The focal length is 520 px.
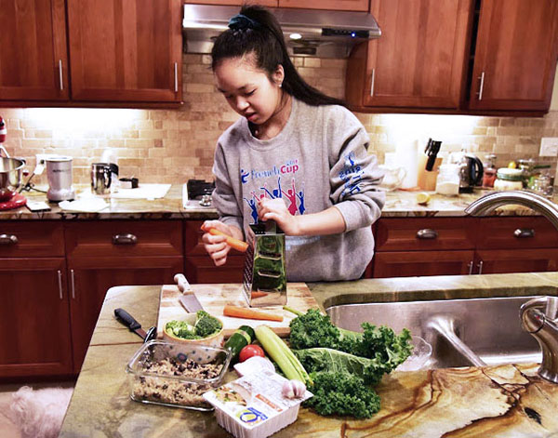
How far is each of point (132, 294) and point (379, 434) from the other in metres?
0.84

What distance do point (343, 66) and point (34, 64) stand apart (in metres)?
1.78

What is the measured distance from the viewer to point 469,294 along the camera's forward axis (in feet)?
5.15

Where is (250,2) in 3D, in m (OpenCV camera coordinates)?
(-0.15, -1.11, 2.68)

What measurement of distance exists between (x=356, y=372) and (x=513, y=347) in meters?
0.77

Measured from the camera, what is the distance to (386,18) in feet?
9.47

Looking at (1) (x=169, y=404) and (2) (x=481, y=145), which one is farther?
(2) (x=481, y=145)

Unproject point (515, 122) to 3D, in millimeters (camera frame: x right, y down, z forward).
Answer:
(1602, -655, 3529)

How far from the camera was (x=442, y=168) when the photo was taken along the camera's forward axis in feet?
10.6

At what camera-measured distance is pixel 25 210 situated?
100 inches

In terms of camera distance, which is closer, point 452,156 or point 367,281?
point 367,281

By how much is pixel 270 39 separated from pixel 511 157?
104 inches

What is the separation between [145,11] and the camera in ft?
8.88

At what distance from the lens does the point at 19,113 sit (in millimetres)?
3035

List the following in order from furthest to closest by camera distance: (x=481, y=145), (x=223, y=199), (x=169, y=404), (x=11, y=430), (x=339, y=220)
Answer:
(x=481, y=145)
(x=11, y=430)
(x=223, y=199)
(x=339, y=220)
(x=169, y=404)

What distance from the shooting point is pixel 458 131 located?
347 cm

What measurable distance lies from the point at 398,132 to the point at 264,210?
7.48 ft

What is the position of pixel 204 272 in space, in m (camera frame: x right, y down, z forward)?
(-0.39, 0.28, 2.75)

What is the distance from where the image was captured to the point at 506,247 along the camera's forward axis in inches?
118

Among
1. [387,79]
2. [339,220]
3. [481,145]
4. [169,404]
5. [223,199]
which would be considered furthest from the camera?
[481,145]

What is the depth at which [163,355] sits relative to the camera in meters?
1.03

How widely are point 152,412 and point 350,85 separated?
264 cm

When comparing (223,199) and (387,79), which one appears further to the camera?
(387,79)
